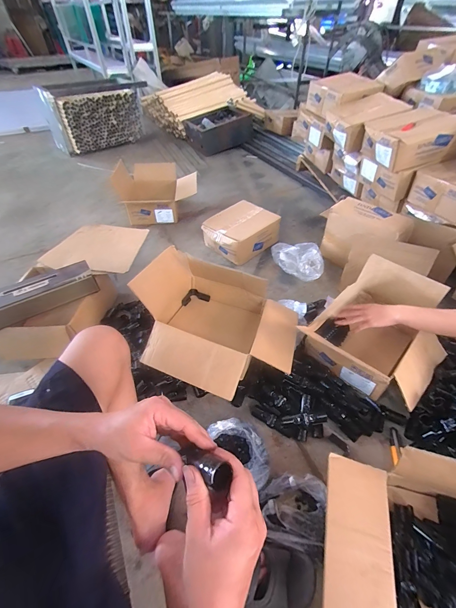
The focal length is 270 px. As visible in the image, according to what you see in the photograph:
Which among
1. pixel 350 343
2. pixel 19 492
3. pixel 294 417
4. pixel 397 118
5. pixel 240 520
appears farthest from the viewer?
pixel 397 118

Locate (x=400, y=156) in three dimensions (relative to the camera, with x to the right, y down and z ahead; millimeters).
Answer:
(736, -628, 1130)

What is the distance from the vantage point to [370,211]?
1130mm

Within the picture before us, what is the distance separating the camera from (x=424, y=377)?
0.82 metres

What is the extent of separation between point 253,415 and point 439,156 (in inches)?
53.70

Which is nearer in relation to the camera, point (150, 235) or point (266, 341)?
point (266, 341)

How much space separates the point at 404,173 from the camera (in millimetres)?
1180

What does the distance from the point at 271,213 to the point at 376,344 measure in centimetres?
79.9

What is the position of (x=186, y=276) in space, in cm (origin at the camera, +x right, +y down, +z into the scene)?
(-16.0, -10.6, 104.8)

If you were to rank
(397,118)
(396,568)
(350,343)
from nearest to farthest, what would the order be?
1. (396,568)
2. (350,343)
3. (397,118)

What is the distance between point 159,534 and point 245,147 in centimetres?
262.6

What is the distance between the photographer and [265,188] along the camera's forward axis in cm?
189.5

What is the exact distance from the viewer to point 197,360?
0.80 metres

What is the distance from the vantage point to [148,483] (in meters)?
0.60

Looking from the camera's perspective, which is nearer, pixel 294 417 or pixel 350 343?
pixel 294 417

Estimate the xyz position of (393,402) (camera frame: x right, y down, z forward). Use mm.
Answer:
(528, 312, 842)

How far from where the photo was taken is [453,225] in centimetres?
107.8

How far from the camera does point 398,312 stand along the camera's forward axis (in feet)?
2.56

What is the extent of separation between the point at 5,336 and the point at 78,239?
52.4 centimetres

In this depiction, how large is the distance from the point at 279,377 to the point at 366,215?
30.22 inches

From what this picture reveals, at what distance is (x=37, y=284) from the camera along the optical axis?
0.97m

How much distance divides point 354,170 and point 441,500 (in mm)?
1485

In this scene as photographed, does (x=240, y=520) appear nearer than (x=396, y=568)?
Yes
